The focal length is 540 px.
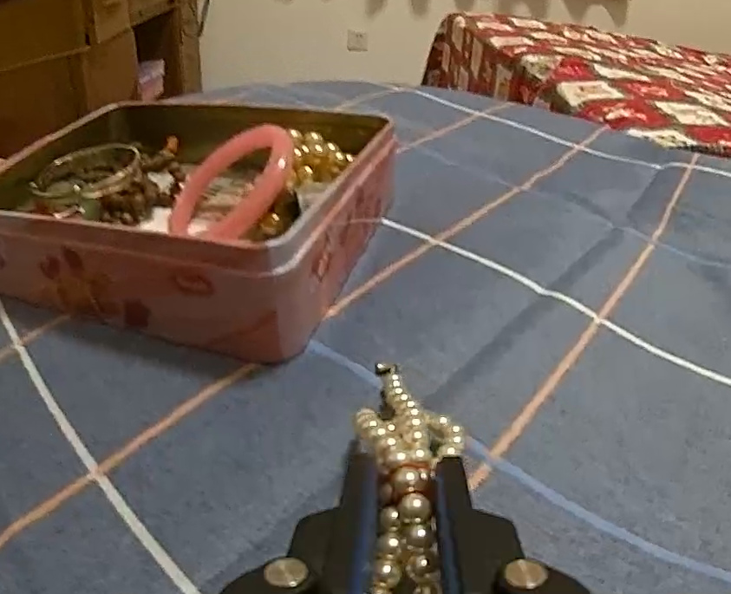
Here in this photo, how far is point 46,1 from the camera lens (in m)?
0.881

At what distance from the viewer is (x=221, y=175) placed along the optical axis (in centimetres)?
32.1

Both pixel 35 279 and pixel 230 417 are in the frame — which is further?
pixel 35 279

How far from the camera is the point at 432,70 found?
1.430 meters

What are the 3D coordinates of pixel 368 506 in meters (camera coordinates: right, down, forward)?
(0.000, 0.040, 0.096)

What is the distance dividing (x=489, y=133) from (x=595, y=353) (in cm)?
24.2

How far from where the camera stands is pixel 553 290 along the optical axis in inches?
9.05

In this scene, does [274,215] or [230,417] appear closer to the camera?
[230,417]

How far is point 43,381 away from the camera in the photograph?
180 mm

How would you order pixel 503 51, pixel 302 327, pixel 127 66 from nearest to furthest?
pixel 302 327 < pixel 503 51 < pixel 127 66

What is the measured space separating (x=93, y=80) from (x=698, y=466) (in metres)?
1.301

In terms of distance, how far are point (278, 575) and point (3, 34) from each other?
4.378 ft

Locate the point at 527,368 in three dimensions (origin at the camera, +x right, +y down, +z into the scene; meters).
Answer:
(0.060, 0.026, 0.188)

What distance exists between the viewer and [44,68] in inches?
38.32

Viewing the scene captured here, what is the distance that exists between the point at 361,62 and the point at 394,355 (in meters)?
2.253

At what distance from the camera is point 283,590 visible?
0.071m

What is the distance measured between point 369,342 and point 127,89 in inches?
53.49

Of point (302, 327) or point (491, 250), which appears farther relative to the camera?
point (491, 250)

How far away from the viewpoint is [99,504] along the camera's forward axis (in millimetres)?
139

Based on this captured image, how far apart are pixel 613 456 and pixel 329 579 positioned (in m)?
0.117

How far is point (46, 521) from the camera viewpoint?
5.16 inches

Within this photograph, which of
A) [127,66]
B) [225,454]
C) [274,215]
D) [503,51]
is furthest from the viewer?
[127,66]

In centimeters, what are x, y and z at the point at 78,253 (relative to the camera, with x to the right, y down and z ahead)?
(-11.4, -1.9, 18.9)
